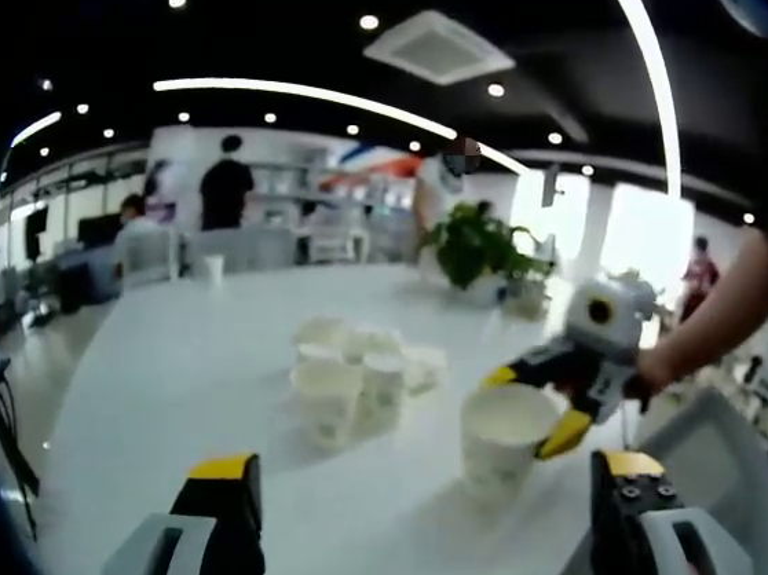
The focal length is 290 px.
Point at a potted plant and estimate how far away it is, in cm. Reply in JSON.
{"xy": [478, 257], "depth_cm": 80.7}
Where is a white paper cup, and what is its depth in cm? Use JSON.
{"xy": [505, 418], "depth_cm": 20.6}
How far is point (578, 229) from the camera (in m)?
4.635
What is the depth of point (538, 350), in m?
0.269
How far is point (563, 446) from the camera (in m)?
0.172
